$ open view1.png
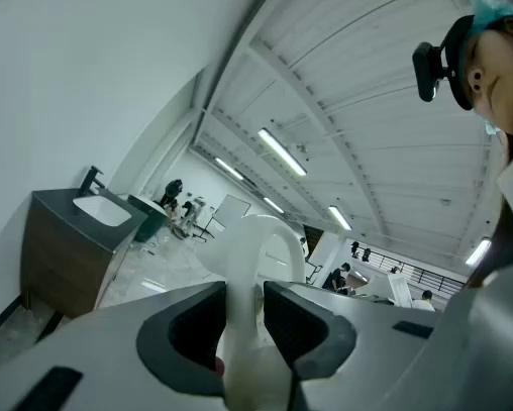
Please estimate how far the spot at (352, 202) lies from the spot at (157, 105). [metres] 3.83 m
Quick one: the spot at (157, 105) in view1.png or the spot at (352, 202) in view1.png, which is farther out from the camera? the spot at (352, 202) in view1.png
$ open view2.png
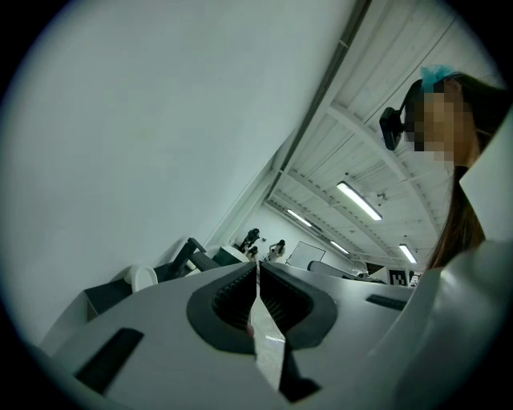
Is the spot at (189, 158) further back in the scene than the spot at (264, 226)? no
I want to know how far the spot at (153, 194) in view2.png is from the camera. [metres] 0.23 m
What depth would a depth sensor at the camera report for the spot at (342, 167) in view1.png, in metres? 2.46 m
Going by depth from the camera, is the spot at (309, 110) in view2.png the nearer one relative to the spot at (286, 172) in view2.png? yes
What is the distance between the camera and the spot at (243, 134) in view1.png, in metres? 3.17 m
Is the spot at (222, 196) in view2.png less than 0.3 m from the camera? no
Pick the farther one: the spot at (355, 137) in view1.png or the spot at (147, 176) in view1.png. the spot at (147, 176) in view1.png
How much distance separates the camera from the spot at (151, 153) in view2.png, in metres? 0.17 m
